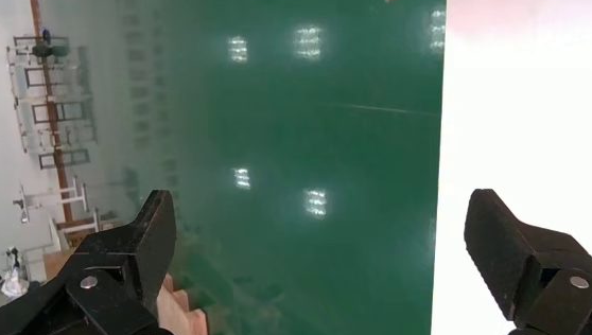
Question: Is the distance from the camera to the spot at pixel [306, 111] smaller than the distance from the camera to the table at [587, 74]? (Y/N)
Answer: N.

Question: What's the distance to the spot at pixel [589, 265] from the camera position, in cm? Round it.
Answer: 11 cm.

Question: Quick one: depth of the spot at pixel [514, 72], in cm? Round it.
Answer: 30 cm.

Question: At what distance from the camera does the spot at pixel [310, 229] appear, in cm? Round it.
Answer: 53 cm.

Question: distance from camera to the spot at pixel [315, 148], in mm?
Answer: 496 mm.

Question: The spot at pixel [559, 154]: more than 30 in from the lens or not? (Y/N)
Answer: N.

